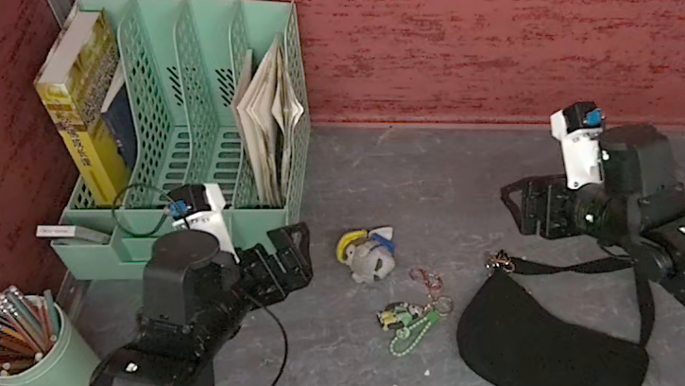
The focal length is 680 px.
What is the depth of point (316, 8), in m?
1.074
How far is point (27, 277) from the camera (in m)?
0.983
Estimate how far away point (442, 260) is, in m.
1.054
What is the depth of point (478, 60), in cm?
115.5
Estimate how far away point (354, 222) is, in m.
1.104
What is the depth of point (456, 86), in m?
1.203
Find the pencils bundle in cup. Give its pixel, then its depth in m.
(10, 331), 0.827 m
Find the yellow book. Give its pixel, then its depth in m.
(76, 78), 0.933 m
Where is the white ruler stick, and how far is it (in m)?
(42, 231), 0.869 m
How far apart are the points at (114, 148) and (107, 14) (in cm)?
20.0
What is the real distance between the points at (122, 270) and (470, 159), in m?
0.586
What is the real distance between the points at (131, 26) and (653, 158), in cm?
78.4
